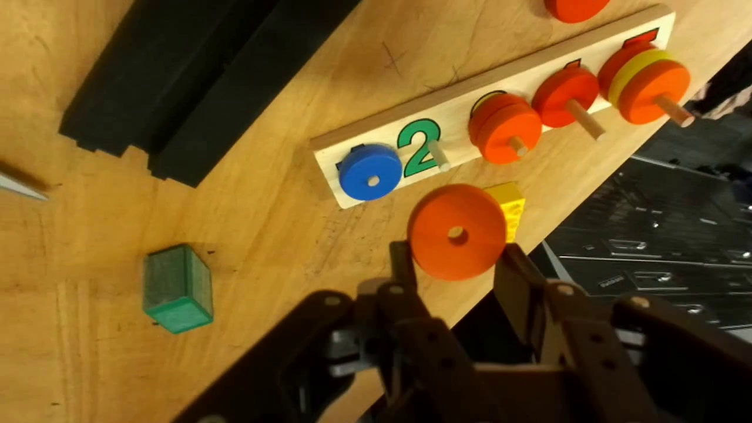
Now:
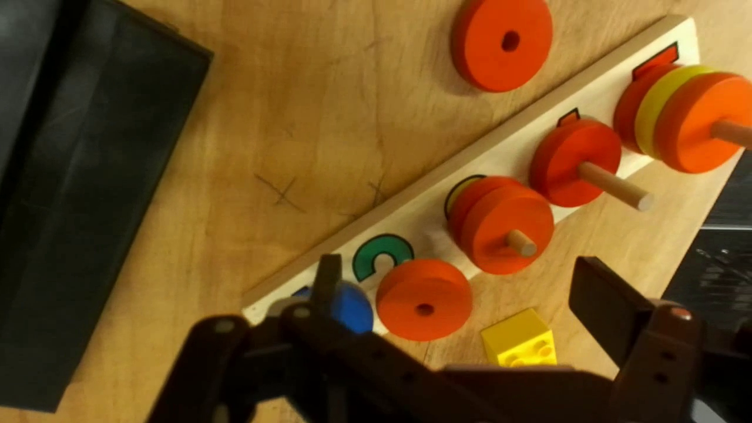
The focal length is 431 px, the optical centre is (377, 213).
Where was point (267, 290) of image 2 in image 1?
[360, 130]
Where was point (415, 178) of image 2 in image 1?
[482, 70]
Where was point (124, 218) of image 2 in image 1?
[299, 56]
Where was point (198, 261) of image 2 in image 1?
[318, 98]
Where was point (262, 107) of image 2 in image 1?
out of view
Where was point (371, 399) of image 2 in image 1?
on the gripper
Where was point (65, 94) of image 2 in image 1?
out of view
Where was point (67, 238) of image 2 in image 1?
[255, 61]
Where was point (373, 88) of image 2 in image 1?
out of view
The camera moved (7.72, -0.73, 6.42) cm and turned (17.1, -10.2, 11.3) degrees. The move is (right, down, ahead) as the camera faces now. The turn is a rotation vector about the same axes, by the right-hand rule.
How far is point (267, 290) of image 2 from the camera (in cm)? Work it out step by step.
In image 1: (360, 130)
Lens distortion: small
With the camera's turn undone = (360, 130) rotated by (-17.1, 10.2, -11.3) degrees = (434, 256)
Disparity in x = 434 − 267 = 167 px
Pixels from centre = 434 − 377 = 57 px
Depth = (focal length × move right − pixels from centre × move ahead) / disparity = (431 × 7.72 − 57 × 6.42) / 167 = (3327.32 − 365.94) / 167 = 2961.38 / 167 = 17.7 cm
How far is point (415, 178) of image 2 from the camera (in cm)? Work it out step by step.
In image 1: (482, 70)
Lens distortion: small
With the camera's turn undone = (482, 70) rotated by (-17.1, 10.2, -11.3) degrees = (541, 174)
Disparity in x = 541 − 415 = 126 px
Pixels from centre = 541 − 377 = 164 px
Depth = (focal length × move right − pixels from centre × move ahead) / disparity = (431 × 7.72 − 164 × 6.42) / 126 = (3327.32 − 1052.88) / 126 = 2274.44 / 126 = 18.1 cm
